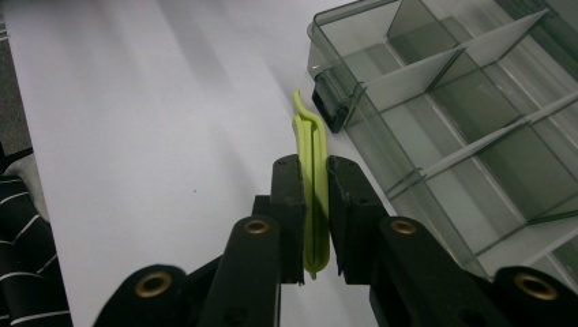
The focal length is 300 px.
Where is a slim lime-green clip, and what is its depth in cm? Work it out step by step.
Position in the image: (311, 179)
Endpoints: (308, 111), (319, 270)
Apparent size = √((319 − 308)² + (270 − 111)²) = 159 px
True size ≈ 5.7 cm
Distance from the camera = focal length × true size ÷ apparent size = 300 × 5.7 ÷ 159 = 10.8 cm
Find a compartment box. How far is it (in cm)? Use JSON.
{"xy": [469, 130], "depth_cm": 17.1}
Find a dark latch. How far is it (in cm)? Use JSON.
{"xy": [330, 104], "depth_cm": 15.5}
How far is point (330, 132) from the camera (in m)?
0.177
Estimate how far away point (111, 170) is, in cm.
16.3
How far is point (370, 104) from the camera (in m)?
0.136
